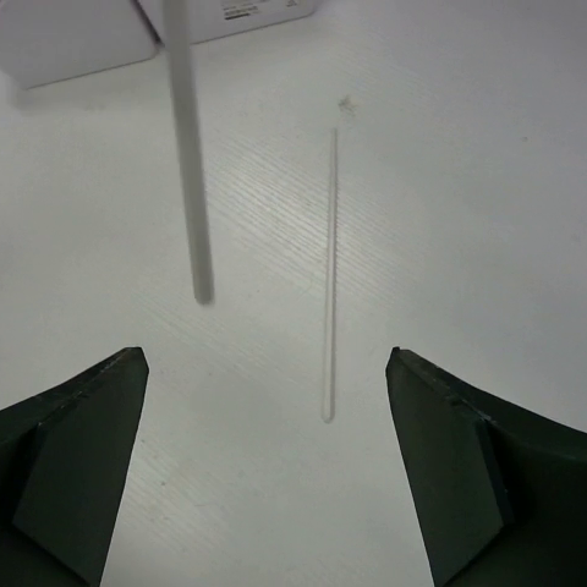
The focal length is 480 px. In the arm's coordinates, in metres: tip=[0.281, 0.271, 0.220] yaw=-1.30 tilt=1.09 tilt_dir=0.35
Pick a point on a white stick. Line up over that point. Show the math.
White stick: pixel (176, 18)
Where the gripper would land: (316, 385)
Offset right in the image ~ -0.105 m
Offset up in the image ~ 0.303 m
Image right, in the arm's axes = (cos(yaw), sin(yaw)) = (cos(-1.30), sin(-1.30)) = (0.267, -0.964)
Image up, in the arm's axes = (-sin(yaw), cos(yaw)) = (0.964, 0.267)
Move = offset right * image right + offset up * image up = -0.105 * (0.267, -0.964) + 0.303 * (0.964, 0.267) = (0.264, 0.182) m
Goal = tip + move = (0.281, 0.271) + (0.264, 0.182) = (0.545, 0.453) m
Distance to move = sqrt(0.264**2 + 0.182**2) = 0.321 m
Lined up before moving (within 0.02 m)? 0.321 >= 0.02, so no
